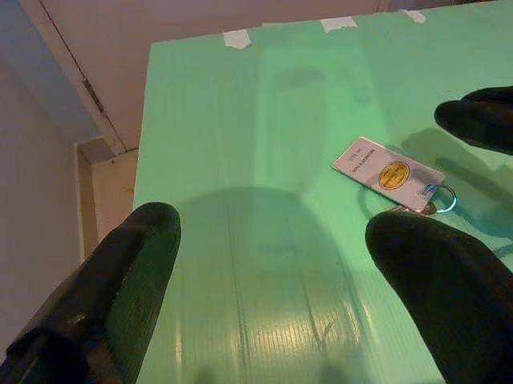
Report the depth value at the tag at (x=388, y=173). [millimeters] around 279 millimeters
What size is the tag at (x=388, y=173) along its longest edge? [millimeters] around 80 millimeters
